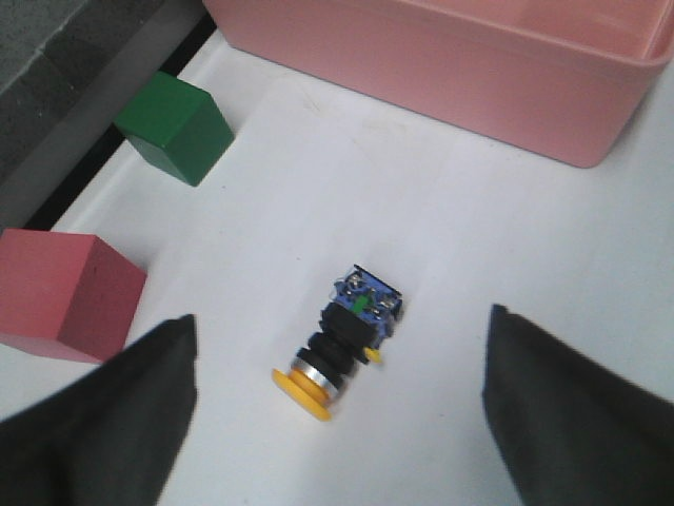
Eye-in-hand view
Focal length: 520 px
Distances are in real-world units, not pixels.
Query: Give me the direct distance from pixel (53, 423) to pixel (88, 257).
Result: 9.3 inches or so.
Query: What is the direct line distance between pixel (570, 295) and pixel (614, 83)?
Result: Roughly 4.5 inches.
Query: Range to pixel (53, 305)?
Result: The depth is 10.7 inches.
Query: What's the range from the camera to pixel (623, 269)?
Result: It's about 11.3 inches away.
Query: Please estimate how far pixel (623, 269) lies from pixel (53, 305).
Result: They're about 12.1 inches apart.
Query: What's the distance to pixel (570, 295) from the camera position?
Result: Depth: 11.3 inches.
